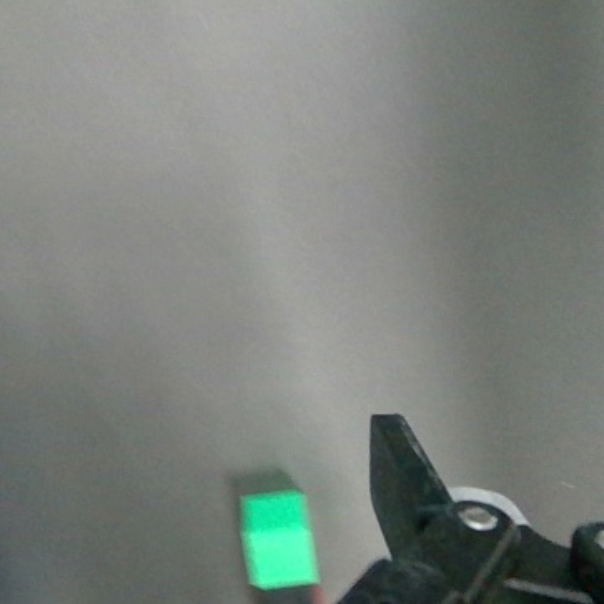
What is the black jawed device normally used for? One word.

gripping

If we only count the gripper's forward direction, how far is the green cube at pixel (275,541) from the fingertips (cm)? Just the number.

19.4

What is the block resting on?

a plain grey surface

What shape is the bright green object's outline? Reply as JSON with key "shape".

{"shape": "rectangular"}

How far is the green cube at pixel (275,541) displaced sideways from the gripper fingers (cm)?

right 3.9

